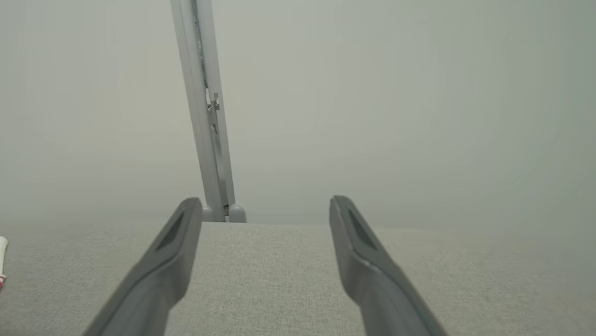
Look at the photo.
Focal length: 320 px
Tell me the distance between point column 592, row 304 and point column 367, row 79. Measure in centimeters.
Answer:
roughly 44.0 centimeters
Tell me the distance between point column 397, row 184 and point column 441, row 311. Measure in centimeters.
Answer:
roughly 40.5 centimeters
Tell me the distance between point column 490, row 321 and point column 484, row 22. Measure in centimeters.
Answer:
roughly 47.6 centimeters
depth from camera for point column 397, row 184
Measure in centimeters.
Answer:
The camera is 68.0 centimeters from point column 397, row 184.
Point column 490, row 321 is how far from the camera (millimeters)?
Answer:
Somewhere near 285 millimeters.
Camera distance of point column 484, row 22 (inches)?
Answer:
Looks like 21.8 inches.
